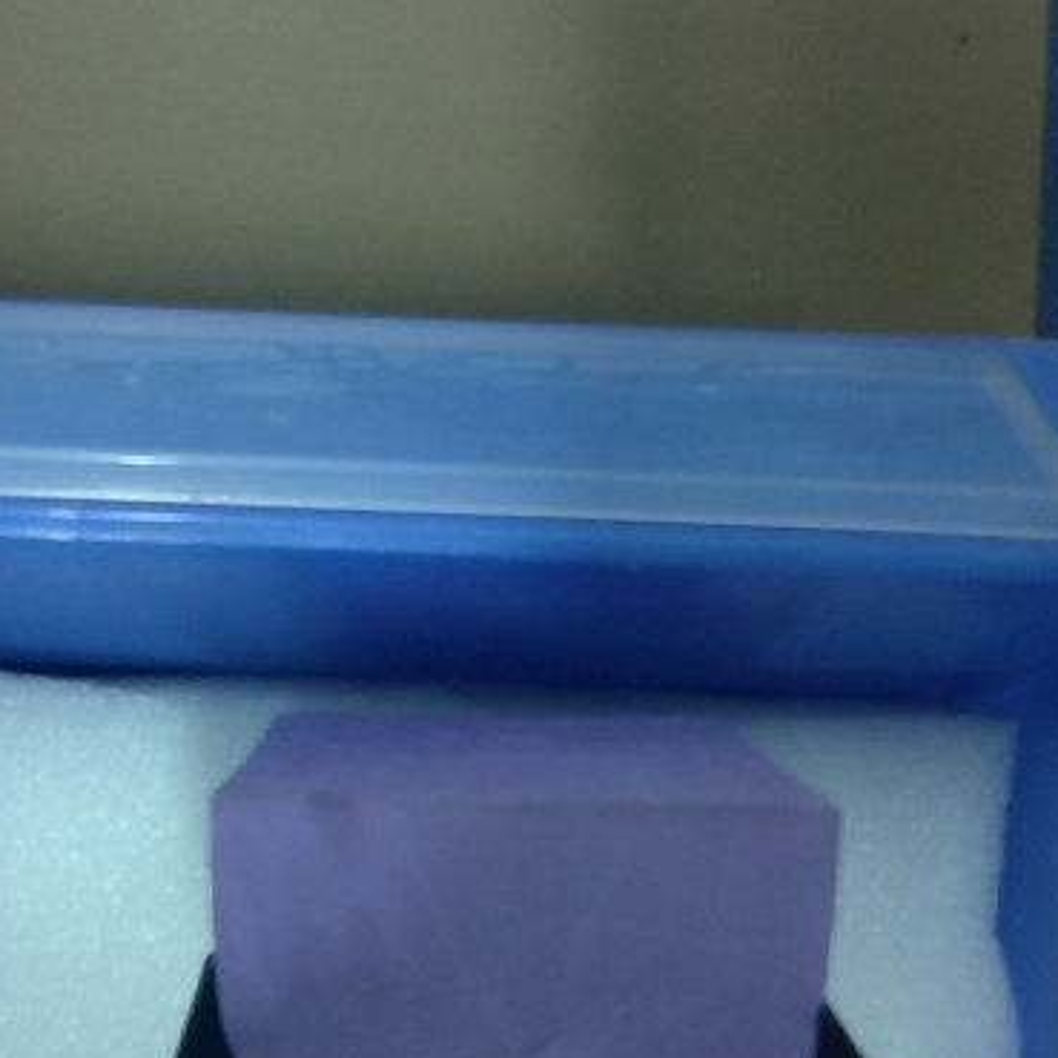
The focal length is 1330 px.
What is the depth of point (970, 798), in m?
0.19
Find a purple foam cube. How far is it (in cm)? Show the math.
Position in the image: (529, 944)
Endpoints: (219, 971), (824, 971)
Apparent size = 824 - 219 = 605 px
Physical size: about 5.7 cm
Depth = focal length * physical size / apparent size = 1330 * 5.7 / 605 = 12.5 cm
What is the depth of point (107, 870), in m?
0.19
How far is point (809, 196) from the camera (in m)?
0.22
